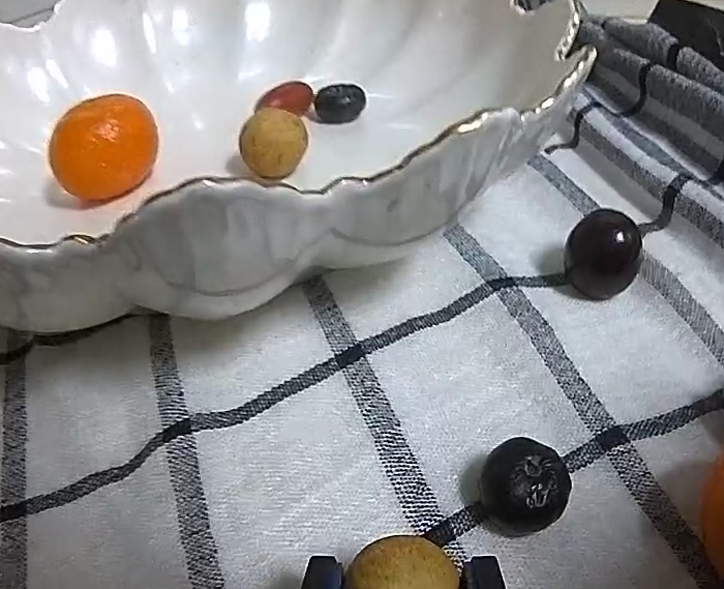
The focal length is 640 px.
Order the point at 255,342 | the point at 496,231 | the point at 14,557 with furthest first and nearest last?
the point at 496,231 → the point at 255,342 → the point at 14,557

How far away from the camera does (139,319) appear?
0.190 meters

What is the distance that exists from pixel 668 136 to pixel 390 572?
24.2 centimetres

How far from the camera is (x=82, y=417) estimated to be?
165 mm

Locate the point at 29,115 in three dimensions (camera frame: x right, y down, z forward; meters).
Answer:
(-0.158, -0.092, 0.268)

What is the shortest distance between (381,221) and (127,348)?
87 millimetres

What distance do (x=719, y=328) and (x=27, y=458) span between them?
0.210 meters

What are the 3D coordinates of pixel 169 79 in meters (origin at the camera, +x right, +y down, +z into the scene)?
(-0.100, -0.115, 0.310)

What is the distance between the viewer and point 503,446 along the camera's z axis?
140mm

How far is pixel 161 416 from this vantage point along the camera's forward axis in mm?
163

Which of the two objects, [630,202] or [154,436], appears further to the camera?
[630,202]

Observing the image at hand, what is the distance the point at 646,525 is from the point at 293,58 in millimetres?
280

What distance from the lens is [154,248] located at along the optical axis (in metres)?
0.125

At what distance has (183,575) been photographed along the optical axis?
0.129 metres

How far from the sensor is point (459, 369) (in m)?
0.173

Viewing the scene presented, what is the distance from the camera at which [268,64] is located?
321 millimetres

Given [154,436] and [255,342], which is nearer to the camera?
[154,436]

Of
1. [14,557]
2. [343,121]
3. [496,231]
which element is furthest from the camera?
[343,121]

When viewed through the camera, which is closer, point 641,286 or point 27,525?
point 27,525

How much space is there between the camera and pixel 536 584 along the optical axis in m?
0.125

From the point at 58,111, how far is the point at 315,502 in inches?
9.43

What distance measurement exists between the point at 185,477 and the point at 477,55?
0.701 feet

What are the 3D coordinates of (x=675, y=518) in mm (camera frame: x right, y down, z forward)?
(77, 52, 134)
